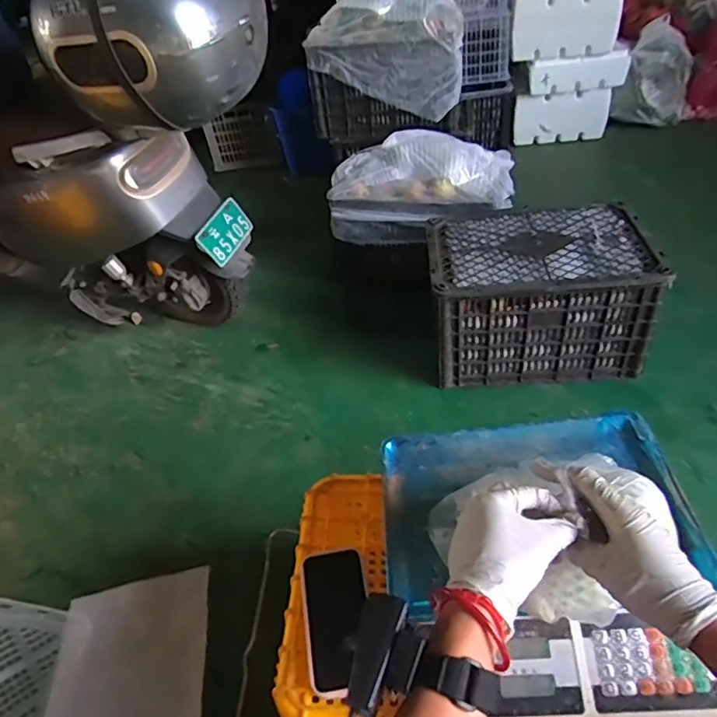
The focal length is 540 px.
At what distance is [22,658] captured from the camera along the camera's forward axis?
918mm

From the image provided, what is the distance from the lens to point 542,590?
0.496 m

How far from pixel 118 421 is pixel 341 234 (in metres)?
0.832

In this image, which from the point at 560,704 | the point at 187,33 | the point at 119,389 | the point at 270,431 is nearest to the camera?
the point at 560,704

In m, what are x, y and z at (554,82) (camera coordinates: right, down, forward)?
(0.870, -1.226, 2.422)

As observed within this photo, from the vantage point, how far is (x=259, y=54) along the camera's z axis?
1025 mm

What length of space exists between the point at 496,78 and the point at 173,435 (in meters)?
2.053

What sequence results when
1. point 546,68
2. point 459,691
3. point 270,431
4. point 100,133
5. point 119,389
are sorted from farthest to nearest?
point 546,68 → point 119,389 → point 270,431 → point 100,133 → point 459,691

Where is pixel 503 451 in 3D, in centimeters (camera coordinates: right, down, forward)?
(18.6, 11.9, 69.8)

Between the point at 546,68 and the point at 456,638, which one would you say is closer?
the point at 456,638

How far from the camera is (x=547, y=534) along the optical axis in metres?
0.417

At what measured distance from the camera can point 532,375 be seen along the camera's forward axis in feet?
4.366

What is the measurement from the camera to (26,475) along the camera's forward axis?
1.289m

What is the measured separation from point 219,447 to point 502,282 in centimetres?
76.2

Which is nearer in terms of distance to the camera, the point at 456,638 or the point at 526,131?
the point at 456,638

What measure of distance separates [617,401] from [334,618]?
0.928m

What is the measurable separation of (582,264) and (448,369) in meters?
0.387

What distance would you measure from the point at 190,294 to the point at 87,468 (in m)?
0.507

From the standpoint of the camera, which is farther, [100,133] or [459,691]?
[100,133]

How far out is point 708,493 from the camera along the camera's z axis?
1072 millimetres

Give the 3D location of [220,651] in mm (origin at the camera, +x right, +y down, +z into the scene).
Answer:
(-236, 500, 931)

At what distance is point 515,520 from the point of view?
0.414 m

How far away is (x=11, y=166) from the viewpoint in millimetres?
1171
